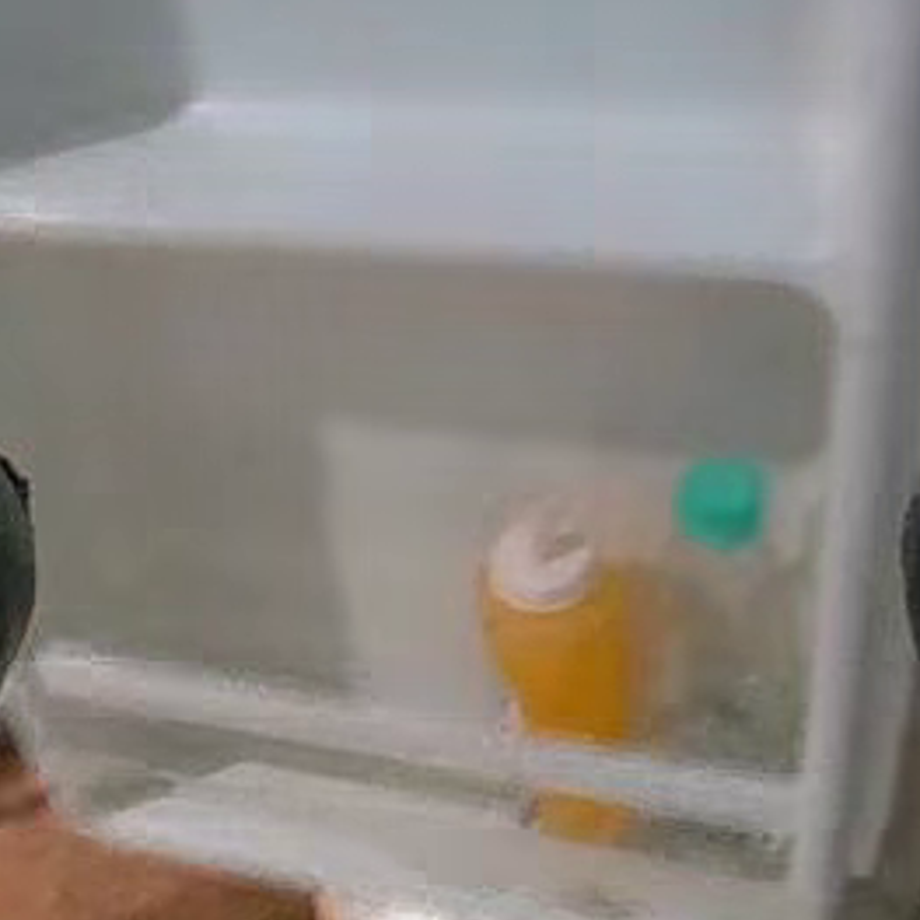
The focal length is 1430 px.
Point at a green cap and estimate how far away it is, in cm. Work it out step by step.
Location: (725, 491)
Edge pixels: (722, 460), (722, 550)
Apparent size = 550 − 460 = 90 px
Physical size ≈ 3.2 cm
Depth = focal length × physical size / apparent size = 1430 × 3.2 / 90 = 50.8 cm
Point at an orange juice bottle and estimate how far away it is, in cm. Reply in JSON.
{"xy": [554, 596], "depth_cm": 53.9}
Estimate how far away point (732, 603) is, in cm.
51.3
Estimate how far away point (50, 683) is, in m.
0.611
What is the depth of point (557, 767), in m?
0.565
